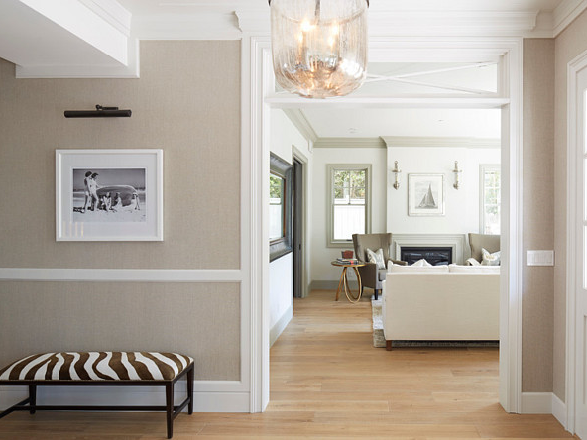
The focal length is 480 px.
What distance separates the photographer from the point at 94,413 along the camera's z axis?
3165 millimetres

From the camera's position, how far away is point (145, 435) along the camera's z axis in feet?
9.28

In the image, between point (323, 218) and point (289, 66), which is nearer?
point (289, 66)

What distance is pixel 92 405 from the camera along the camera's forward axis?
10.5ft

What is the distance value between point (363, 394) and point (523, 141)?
2.06 m

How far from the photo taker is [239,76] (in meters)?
3.12

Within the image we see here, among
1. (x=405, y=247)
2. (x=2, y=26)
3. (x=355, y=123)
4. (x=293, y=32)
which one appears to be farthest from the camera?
(x=405, y=247)

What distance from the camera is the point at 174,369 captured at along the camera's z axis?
2.82 m

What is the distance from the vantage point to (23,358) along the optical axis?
127 inches

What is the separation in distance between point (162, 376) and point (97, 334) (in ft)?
2.32

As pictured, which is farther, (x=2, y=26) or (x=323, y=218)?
(x=323, y=218)

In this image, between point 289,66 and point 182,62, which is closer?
point 289,66

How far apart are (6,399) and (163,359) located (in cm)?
122

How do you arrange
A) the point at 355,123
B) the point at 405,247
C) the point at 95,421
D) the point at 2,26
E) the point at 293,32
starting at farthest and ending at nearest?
the point at 405,247 → the point at 355,123 → the point at 95,421 → the point at 2,26 → the point at 293,32

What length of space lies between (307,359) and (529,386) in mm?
1887

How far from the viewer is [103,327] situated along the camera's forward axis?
319 centimetres

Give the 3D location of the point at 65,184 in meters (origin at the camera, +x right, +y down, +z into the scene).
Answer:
(-1.49, -0.23, 3.16)

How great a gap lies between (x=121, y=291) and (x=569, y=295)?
281 cm

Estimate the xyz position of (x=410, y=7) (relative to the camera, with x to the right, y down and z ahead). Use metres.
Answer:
(0.72, -1.31, 2.96)

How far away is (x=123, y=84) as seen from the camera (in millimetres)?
3169

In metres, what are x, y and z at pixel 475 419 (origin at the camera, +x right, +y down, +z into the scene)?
(1.15, 1.26, 3.02)

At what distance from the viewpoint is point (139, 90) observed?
10.4 feet

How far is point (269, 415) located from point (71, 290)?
5.05ft
